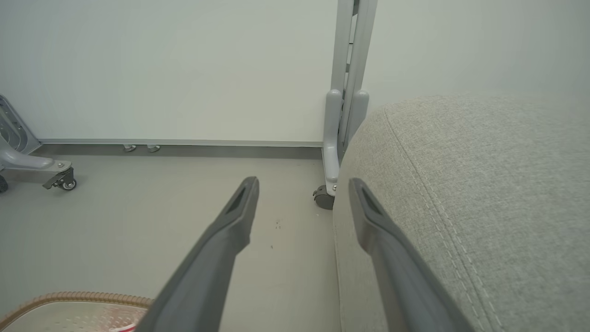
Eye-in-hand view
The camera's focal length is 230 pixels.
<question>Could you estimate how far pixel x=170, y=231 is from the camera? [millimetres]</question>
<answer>roughly 522 millimetres</answer>
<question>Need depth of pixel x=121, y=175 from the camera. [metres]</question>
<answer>roughly 0.669 metres</answer>
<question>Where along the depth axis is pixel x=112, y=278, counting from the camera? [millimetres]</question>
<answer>roughly 439 millimetres</answer>
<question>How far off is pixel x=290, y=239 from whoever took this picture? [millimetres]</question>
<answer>roughly 504 millimetres</answer>
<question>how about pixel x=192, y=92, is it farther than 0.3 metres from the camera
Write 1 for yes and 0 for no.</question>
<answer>1</answer>
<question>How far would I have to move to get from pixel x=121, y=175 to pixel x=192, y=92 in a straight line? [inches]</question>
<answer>roughly 13.7 inches</answer>
